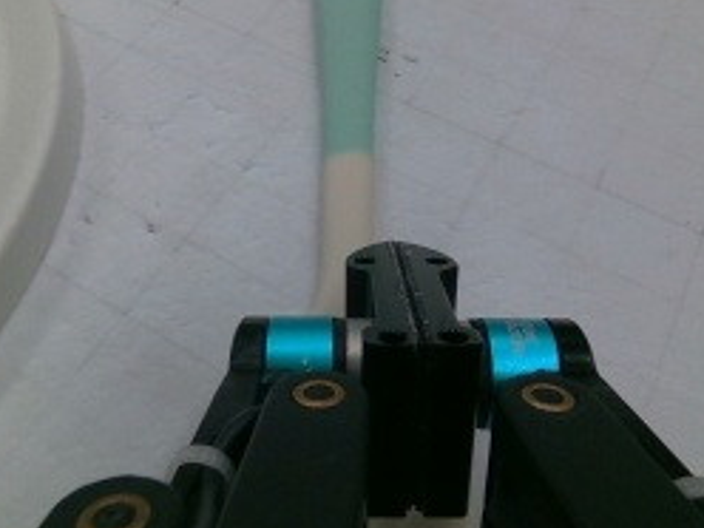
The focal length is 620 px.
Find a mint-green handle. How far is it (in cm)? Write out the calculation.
Pixel: (359, 69)
Endpoints: (319, 41), (378, 41)
Apparent size = 378 - 319 = 59 px
Real size: about 1.5 cm
Distance from the camera = focal length * real size / apparent size = 620 * 1.5 / 59 = 15.8 cm
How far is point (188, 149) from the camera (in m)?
0.142
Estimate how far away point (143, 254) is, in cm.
12.8
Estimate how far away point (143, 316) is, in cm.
12.1
